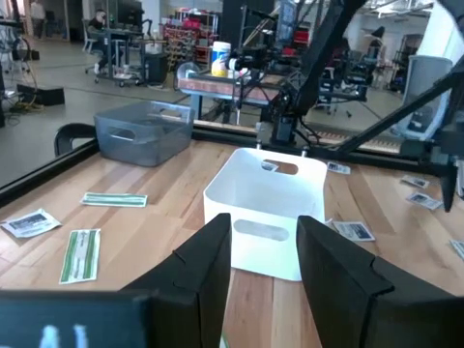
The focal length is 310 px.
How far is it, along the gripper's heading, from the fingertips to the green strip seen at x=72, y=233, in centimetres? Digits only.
23.8

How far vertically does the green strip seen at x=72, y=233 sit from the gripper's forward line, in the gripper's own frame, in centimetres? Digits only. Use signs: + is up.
-13.9

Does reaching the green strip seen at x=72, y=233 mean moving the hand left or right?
left

